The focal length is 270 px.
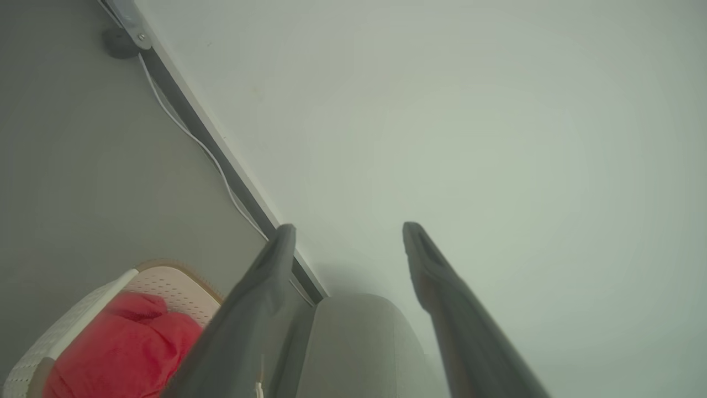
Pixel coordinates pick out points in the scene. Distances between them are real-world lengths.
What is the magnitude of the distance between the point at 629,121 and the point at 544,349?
0.84 metres

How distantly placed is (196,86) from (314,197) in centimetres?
39.2

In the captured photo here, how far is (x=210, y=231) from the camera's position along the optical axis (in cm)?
65.5

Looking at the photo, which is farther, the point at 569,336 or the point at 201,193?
the point at 569,336

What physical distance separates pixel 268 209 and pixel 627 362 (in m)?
1.41

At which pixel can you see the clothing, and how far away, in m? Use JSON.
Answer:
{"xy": [122, 343], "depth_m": 0.341}

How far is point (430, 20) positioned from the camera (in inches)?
20.00

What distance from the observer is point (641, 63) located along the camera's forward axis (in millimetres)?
496

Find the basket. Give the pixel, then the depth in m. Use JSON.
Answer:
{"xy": [166, 282], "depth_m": 0.407}

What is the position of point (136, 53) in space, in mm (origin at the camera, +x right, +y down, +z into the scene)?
(-473, -340, 558)

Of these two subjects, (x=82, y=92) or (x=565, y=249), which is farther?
(x=565, y=249)

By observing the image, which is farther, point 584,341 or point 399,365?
point 584,341

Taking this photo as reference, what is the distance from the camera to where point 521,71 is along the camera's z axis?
53.5 cm

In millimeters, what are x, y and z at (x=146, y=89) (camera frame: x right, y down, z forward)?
(-473, -275, 592)

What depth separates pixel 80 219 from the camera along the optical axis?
414 millimetres

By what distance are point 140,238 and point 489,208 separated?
0.80 m

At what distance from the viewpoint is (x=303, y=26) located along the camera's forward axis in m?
0.54

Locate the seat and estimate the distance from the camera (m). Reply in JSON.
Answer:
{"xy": [359, 343], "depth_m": 0.654}

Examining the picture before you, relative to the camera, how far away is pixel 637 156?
0.59 meters

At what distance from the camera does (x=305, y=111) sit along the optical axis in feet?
2.08
